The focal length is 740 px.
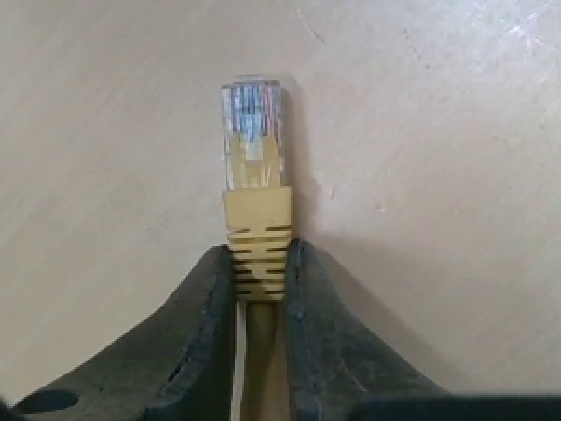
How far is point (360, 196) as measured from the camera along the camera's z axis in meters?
0.148

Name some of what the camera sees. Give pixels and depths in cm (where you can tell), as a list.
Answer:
- plug (254, 125): 14.3 cm
- yellow cable (258, 230)

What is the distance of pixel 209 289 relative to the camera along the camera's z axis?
11.7 centimetres

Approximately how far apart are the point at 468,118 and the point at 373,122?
1.8cm

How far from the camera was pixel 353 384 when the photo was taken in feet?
0.265

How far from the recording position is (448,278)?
0.144m

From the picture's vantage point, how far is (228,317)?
0.387ft

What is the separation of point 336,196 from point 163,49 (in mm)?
49

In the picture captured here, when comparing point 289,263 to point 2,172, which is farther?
point 2,172

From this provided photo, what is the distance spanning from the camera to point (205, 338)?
0.098 m

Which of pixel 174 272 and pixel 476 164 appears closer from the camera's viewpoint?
pixel 476 164

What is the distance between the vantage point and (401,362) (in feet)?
0.292

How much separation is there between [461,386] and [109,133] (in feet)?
0.299

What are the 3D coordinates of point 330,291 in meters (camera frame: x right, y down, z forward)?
(0.008, 0.013, 0.117)

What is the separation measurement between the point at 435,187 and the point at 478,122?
0.049ft

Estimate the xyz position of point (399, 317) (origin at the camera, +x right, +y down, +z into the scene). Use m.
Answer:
(0.024, 0.021, 0.148)

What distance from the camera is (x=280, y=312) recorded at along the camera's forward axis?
147 mm
